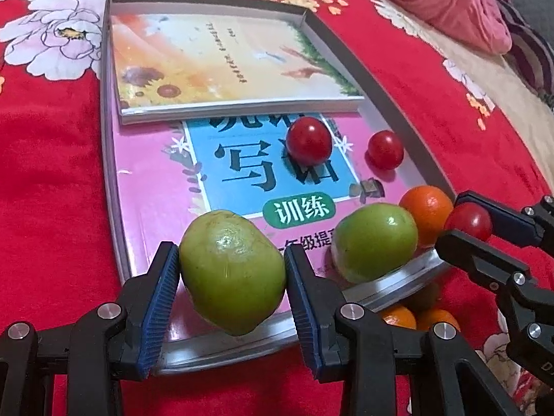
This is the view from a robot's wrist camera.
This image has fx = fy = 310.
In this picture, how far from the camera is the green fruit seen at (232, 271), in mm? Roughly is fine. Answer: 99 mm.
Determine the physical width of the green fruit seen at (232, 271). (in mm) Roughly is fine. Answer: Around 44 mm, I'd say.
